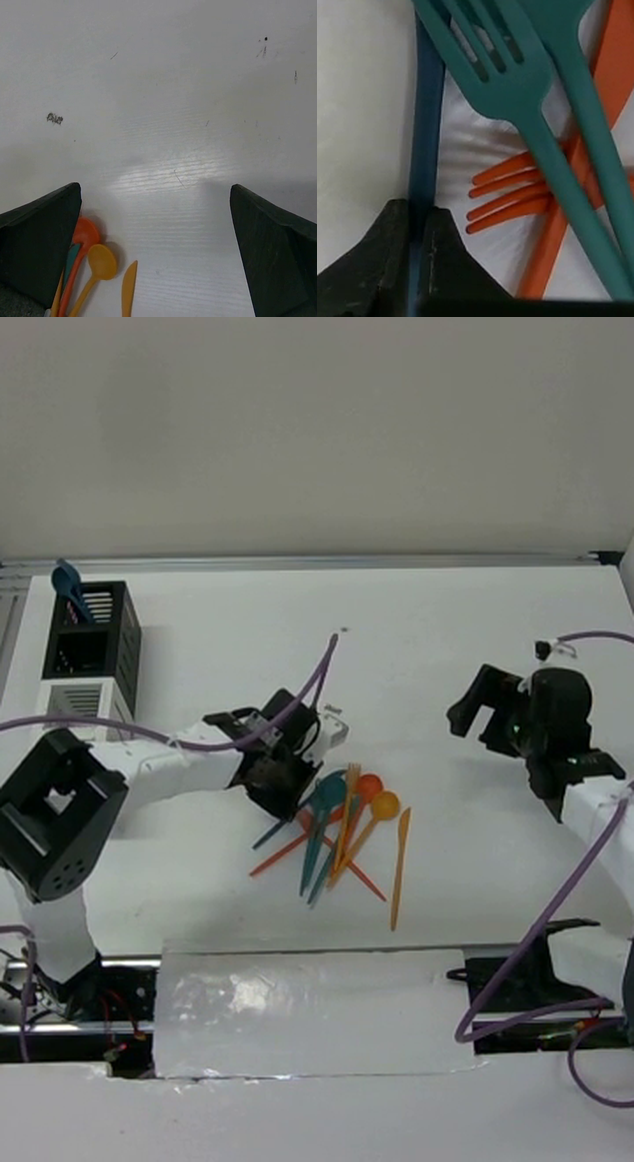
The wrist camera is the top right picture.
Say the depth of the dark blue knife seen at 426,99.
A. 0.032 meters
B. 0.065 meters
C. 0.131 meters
C. 0.131 meters
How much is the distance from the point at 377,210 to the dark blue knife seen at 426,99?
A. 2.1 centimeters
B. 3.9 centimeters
B. 3.9 centimeters
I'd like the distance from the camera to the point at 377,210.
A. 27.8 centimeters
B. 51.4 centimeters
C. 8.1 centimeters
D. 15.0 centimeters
D. 15.0 centimeters
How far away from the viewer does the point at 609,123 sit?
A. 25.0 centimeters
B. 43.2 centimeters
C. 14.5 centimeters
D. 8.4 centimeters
C. 14.5 centimeters
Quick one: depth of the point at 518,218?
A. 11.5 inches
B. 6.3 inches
B. 6.3 inches
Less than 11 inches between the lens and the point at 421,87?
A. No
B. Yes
B. Yes
